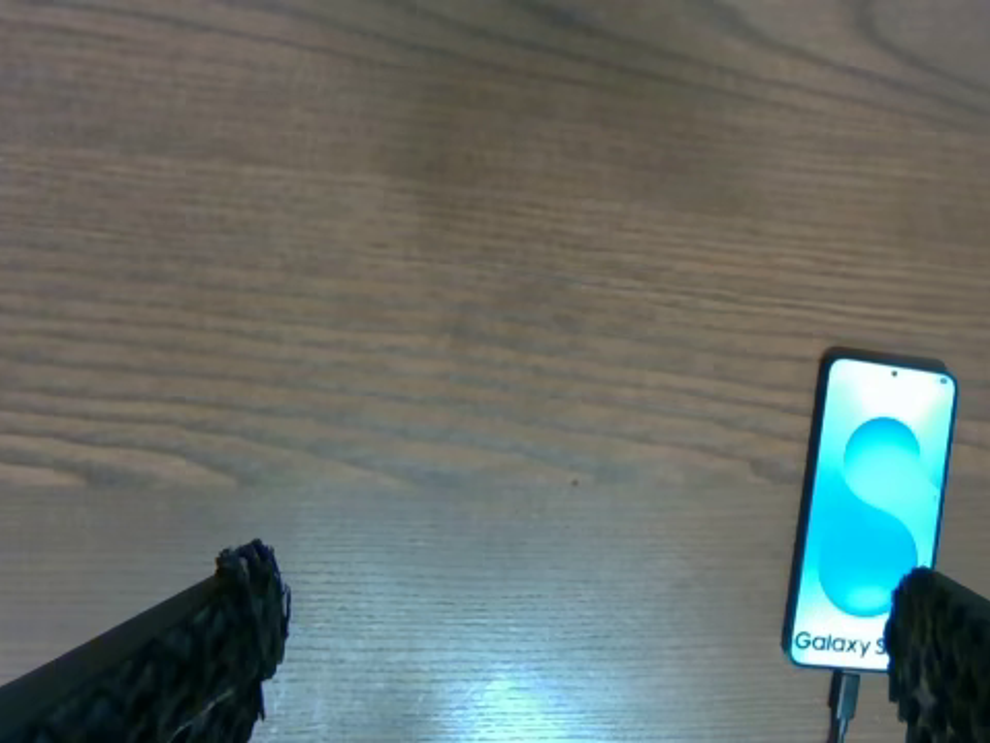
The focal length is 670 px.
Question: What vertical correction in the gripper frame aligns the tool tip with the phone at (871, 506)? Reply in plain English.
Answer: Move the gripper 0.139 metres down.

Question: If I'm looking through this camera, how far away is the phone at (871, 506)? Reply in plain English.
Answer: Looks like 0.340 metres.

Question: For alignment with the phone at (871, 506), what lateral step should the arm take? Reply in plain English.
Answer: Around 0.145 metres to the right.

